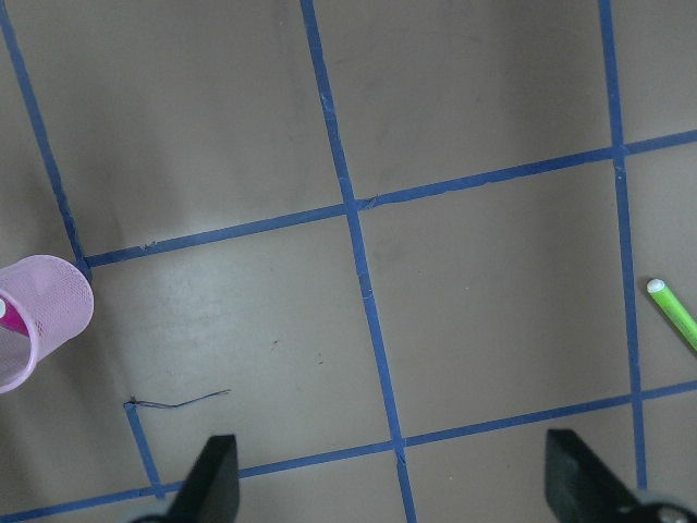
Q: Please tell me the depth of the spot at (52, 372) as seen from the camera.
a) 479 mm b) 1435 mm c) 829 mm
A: a) 479 mm
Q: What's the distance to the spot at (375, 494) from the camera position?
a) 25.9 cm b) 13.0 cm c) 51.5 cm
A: c) 51.5 cm
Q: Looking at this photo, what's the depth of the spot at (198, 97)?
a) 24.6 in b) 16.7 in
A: b) 16.7 in
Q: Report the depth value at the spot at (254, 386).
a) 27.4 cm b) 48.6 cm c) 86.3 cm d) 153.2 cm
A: b) 48.6 cm
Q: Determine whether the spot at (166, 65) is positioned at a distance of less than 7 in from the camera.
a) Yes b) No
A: b) No
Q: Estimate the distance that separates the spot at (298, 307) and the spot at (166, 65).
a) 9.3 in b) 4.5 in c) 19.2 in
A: a) 9.3 in
